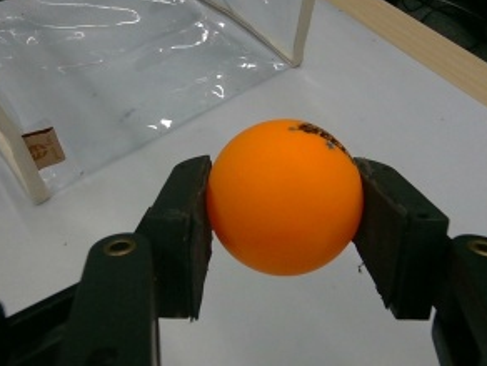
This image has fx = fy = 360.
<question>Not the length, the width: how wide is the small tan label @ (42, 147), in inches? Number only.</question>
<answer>0.7</answer>
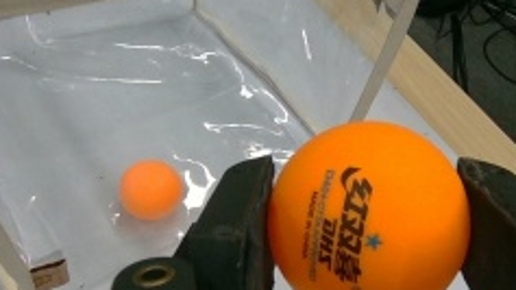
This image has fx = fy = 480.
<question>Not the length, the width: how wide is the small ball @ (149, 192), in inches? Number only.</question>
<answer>1.6</answer>
